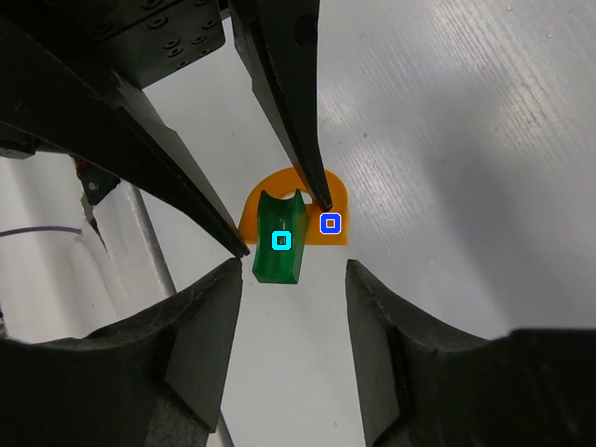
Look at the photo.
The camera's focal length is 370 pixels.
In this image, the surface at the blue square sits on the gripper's right.
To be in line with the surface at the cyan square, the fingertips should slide 0.004 metres to the left.
